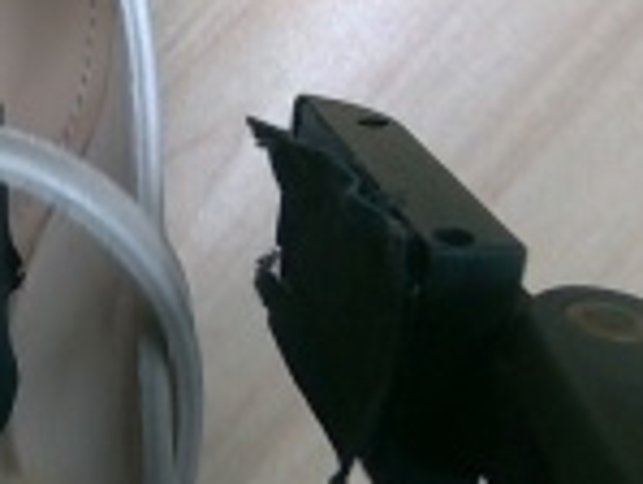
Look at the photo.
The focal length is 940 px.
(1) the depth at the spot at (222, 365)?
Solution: From where the picture was taken, the spot at (222, 365) is about 0.157 m away.
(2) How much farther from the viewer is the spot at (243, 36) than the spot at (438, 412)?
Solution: Relative to the spot at (438, 412), the spot at (243, 36) is further back by 0.060 m.
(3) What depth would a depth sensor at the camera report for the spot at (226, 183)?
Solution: From the lens, the spot at (226, 183) is about 0.152 m away.
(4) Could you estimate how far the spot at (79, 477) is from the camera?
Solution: The camera's distance to the spot at (79, 477) comes out to 0.146 m.
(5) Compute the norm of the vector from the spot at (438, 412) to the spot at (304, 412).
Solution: The distance of the spot at (438, 412) from the spot at (304, 412) is about 0.078 m.
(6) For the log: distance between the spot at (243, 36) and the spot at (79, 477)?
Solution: The real-world distance between the spot at (243, 36) and the spot at (79, 477) is approximately 0.075 m.
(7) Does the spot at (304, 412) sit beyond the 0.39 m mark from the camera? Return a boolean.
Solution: false
